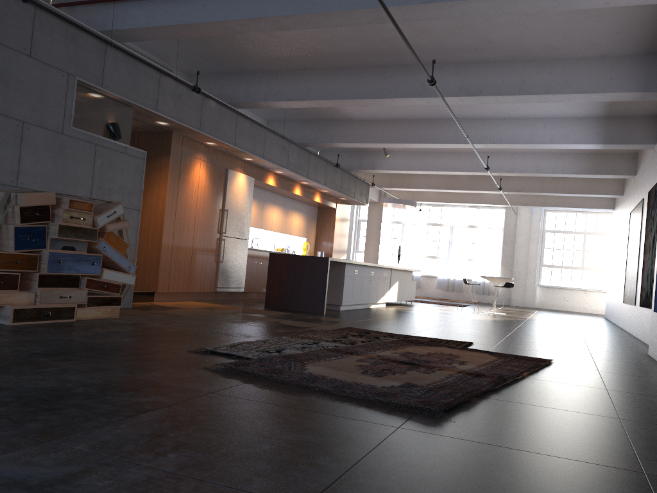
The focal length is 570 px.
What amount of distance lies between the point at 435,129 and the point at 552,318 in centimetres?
632

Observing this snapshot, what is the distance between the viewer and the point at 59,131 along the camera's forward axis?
644 centimetres

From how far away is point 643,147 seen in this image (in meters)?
10.4

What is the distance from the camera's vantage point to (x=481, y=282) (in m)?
22.0

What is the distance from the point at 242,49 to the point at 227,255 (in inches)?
148

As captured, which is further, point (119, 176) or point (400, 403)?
point (119, 176)

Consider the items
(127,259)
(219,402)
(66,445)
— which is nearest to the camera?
(66,445)

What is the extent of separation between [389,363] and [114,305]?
3480mm

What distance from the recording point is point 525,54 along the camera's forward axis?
7899 millimetres

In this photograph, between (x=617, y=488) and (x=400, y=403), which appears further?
(x=400, y=403)

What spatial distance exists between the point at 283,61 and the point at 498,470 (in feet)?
26.1

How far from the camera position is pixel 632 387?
4.74 metres

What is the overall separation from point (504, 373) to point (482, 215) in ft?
59.8

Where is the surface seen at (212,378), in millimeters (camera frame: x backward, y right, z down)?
(-3615, -894, 760)

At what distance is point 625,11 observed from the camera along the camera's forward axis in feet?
21.1

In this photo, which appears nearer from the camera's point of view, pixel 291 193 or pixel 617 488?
pixel 617 488

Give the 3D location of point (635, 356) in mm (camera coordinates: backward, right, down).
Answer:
(-7196, 3583, 1236)

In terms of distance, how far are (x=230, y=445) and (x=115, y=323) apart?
4.12 m

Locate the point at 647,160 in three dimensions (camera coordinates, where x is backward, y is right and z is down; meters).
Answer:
(-11.15, 5.77, -1.94)

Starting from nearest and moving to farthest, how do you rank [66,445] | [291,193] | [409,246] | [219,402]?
[66,445] → [219,402] → [291,193] → [409,246]

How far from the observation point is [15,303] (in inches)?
207

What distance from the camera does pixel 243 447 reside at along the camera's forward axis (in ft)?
7.61

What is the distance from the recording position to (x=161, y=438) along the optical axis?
92.5 inches
